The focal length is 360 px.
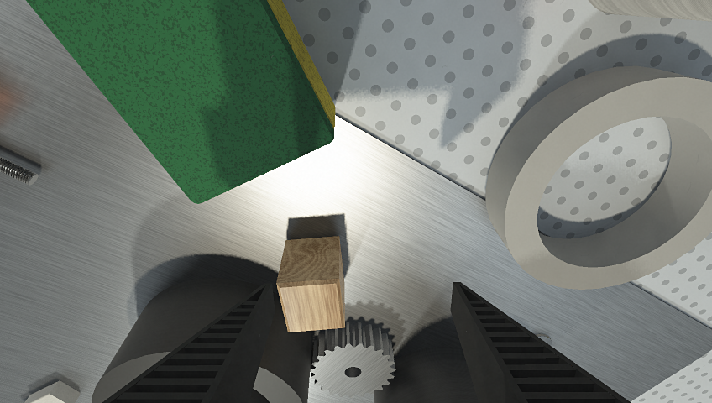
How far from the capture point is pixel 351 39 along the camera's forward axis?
14.6cm

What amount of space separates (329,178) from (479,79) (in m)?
0.08

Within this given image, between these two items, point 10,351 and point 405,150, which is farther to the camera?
point 10,351

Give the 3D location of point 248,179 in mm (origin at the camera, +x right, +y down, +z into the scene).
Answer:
(-39, -8, 130)

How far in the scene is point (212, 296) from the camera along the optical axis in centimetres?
19.0

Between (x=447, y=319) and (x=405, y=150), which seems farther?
(x=447, y=319)

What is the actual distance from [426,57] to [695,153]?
5.05 inches

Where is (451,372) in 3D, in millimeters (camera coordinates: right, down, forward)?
(59, 106, 223)

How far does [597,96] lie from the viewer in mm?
137

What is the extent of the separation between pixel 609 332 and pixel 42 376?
37.8cm

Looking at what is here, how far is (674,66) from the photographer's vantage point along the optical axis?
6.15 inches

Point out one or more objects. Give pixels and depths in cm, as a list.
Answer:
- gear [352,353]: 21.4 cm
- sponge [201,82]: 11.3 cm
- block [312,285]: 16.1 cm
- plug [54,395]: 23.5 cm

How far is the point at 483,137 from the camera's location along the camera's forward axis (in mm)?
169

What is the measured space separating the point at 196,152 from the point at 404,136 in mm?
90

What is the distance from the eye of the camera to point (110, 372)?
0.543ft

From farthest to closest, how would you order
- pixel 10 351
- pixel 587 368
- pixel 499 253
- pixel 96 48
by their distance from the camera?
pixel 587 368
pixel 10 351
pixel 499 253
pixel 96 48

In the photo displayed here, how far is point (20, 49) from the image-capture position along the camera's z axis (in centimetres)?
14.1

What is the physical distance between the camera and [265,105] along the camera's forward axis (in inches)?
4.62
